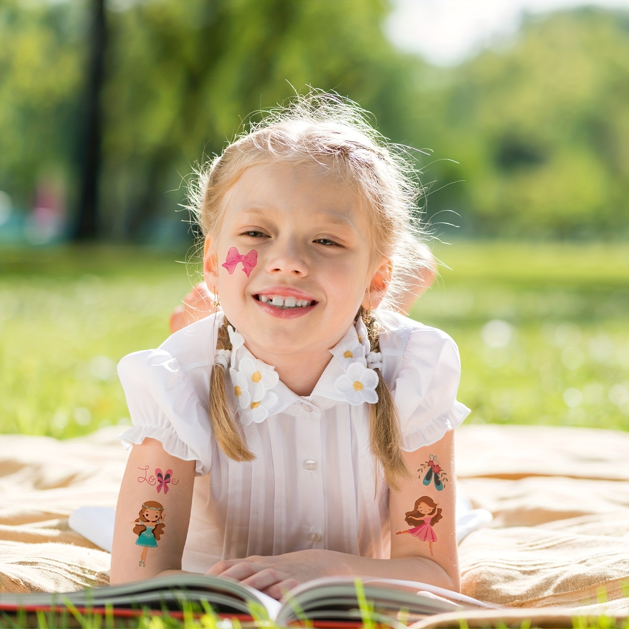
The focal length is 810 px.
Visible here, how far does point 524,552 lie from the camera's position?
97.5 inches

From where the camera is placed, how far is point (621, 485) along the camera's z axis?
3203 mm

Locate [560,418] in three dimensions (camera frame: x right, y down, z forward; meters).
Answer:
(1.43, 0.61, 4.70)

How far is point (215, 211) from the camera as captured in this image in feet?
7.54

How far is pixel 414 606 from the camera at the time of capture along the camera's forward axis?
5.22 feet

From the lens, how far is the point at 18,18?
2138 centimetres

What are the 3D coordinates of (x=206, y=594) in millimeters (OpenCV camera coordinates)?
(-208, 541, 1557)

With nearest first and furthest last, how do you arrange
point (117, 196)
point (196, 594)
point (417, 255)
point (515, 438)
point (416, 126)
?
point (196, 594) → point (417, 255) → point (515, 438) → point (117, 196) → point (416, 126)

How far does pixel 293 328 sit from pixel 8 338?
573 cm

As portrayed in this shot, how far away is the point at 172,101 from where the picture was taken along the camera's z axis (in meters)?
17.3

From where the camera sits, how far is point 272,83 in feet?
51.9

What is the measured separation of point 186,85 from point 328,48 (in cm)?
313

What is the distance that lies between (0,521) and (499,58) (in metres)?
36.4

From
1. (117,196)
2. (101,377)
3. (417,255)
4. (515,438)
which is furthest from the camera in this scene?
(117,196)

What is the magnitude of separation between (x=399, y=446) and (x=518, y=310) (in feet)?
28.8

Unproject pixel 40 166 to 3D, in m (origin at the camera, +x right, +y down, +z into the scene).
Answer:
(-9.21, -4.99, 27.16)

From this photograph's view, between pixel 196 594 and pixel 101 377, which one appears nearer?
pixel 196 594

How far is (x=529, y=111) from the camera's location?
35312 millimetres

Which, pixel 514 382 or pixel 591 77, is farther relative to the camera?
pixel 591 77

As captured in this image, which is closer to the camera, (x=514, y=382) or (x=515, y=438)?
(x=515, y=438)

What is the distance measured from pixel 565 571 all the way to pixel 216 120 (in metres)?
15.1

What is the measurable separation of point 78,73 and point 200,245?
20.6 metres

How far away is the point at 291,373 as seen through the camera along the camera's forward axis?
7.19ft
